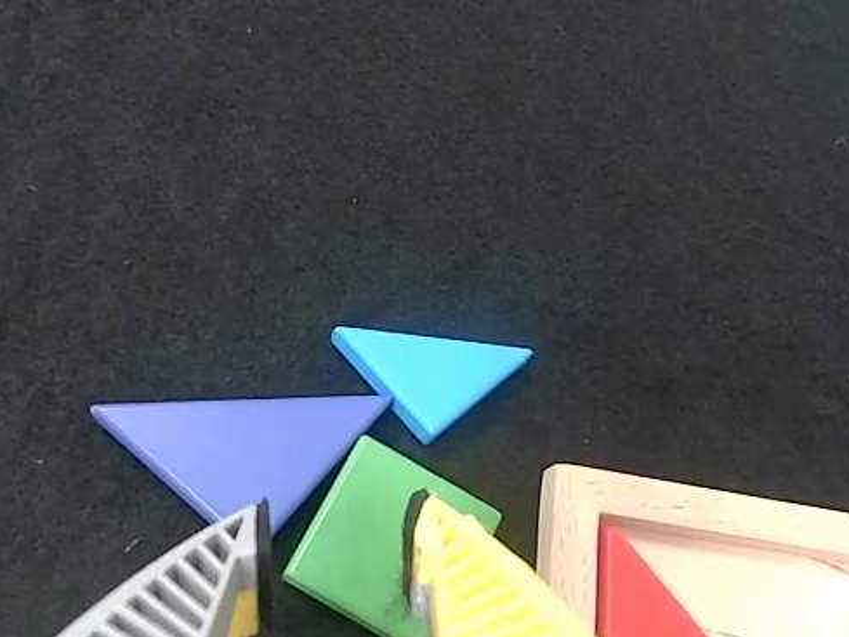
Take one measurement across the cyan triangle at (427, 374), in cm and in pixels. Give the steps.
Real size ≈ 2.5 cm
Endpoints: (420, 439), (432, 337)
Apparent size = √((432 - 420)² + (439 - 337)²) = 103 px
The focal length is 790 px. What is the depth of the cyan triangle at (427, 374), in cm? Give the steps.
Depth = focal length · real size / apparent size = 790 · 2.5 / 103 = 19.2 cm
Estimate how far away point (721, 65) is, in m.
0.232
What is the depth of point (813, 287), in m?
0.207
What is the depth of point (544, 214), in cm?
20.8
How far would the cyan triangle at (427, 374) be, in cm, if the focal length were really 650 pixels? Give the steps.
Depth = focal length · real size / apparent size = 650 · 2.5 / 103 = 15.8 cm
